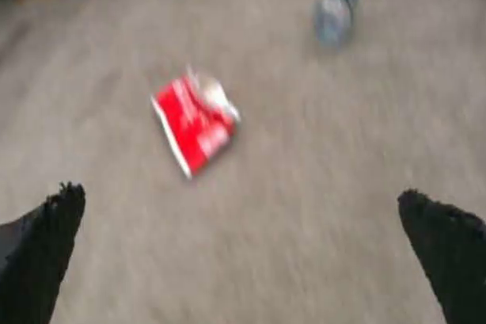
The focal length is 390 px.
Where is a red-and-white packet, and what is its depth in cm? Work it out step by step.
Location: (198, 115)
Opposite edges: (167, 138), (228, 99)
Size in the image = sqrt((228 - 167)^2 + (138 - 99)^2) = 72 px
Actual size: about 10.2 cm
Depth = focal length * actual size / size in the image = 390 * 10.2 / 72 = 55.2 cm
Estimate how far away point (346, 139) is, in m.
0.494
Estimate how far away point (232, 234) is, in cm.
44.9
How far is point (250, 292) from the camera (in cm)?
40.0
